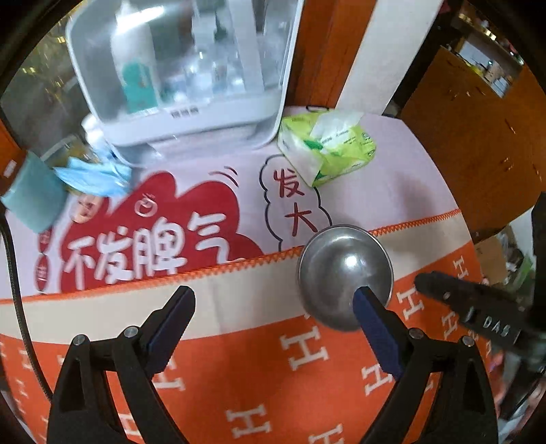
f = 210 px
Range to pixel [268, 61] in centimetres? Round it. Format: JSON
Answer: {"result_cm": 18}
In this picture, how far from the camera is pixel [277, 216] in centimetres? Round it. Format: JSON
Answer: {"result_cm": 27}
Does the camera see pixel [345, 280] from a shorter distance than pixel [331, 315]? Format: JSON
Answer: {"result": false}
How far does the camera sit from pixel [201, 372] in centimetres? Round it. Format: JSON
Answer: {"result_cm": 19}
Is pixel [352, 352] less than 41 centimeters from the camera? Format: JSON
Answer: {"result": true}
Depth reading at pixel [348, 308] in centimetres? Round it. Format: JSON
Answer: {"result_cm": 20}
